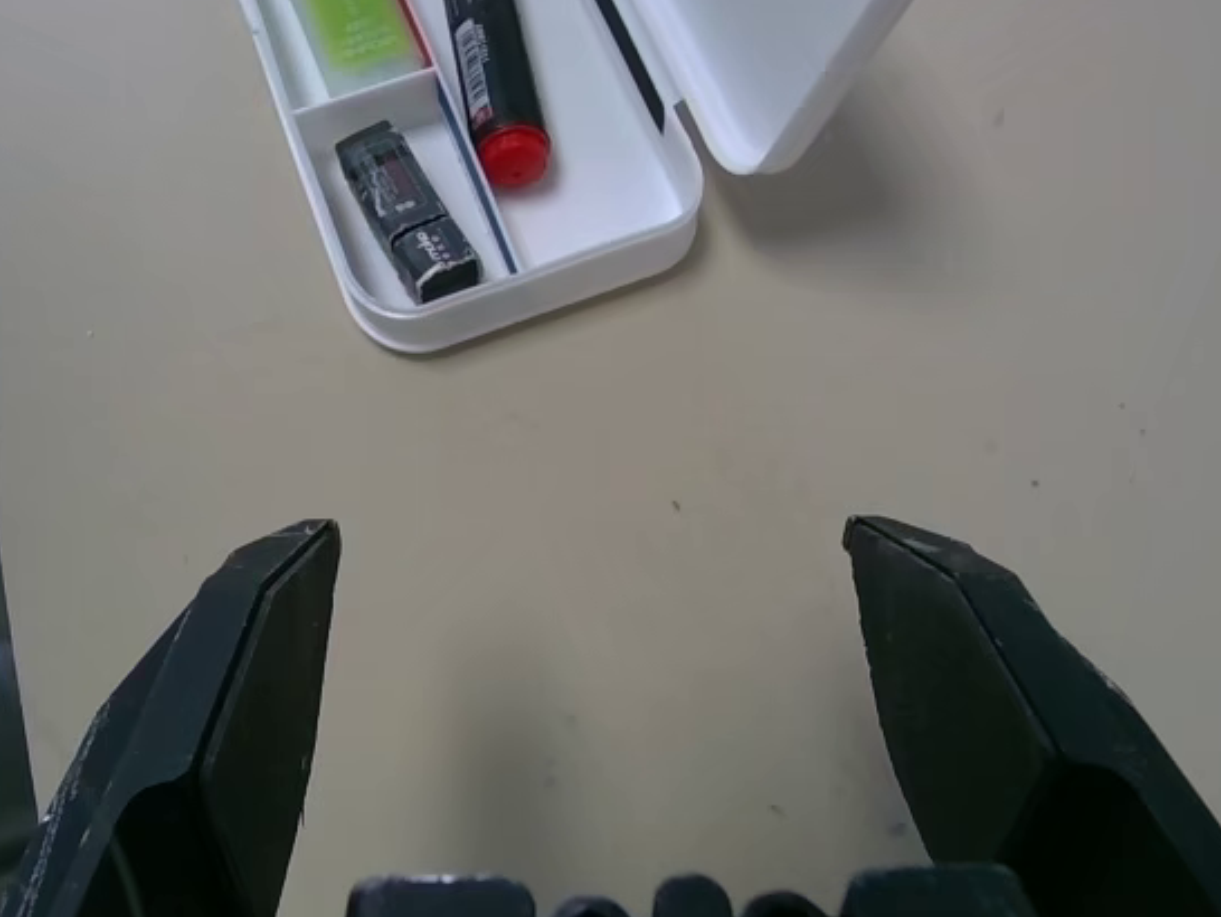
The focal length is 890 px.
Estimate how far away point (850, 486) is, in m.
0.195
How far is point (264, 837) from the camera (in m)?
0.089
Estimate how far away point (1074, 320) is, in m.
0.205
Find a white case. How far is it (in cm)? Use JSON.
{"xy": [754, 43], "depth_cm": 18.6}
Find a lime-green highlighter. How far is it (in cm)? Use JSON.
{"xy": [363, 41], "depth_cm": 21.6}
